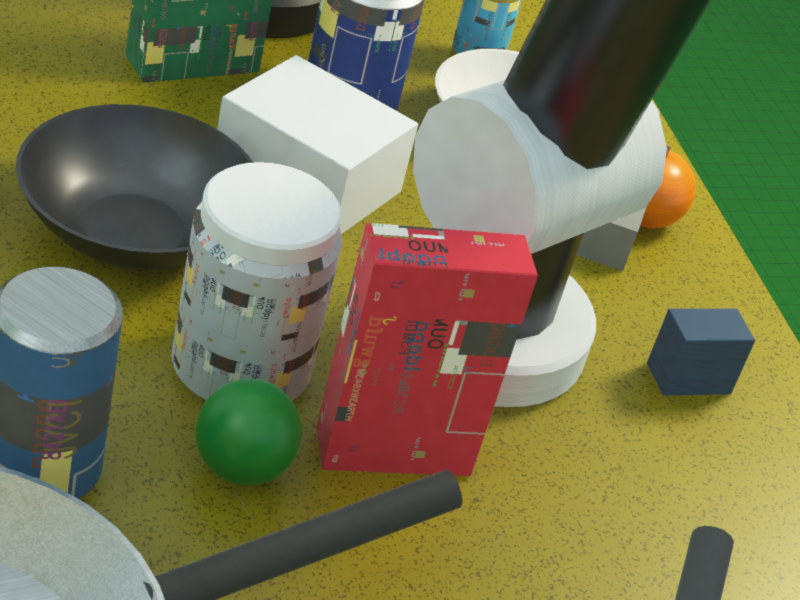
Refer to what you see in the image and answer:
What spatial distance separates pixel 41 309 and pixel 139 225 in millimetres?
263

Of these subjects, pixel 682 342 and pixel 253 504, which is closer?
pixel 253 504

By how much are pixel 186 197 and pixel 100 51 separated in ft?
0.63

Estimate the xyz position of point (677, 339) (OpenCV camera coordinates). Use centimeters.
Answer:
(17.7, 2.5, 108.2)

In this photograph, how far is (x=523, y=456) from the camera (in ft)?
3.39

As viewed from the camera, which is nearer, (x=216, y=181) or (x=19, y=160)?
(x=216, y=181)

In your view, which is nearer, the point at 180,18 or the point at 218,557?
the point at 218,557

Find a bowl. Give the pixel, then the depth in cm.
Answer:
(123, 180), 114.8 cm

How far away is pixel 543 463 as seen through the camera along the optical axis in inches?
40.60

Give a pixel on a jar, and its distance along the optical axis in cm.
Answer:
(257, 279), 94.0 cm

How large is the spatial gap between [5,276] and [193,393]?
0.15m

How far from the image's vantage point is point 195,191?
1.15 metres

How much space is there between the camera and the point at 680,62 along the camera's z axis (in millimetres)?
3193

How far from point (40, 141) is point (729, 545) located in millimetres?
719

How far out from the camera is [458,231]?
0.93 meters

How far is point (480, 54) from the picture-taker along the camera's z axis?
4.320 ft

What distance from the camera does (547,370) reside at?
1049 millimetres

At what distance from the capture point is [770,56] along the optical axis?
10.773 feet

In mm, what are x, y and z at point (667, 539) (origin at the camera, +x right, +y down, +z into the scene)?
(158, 142, 1003)
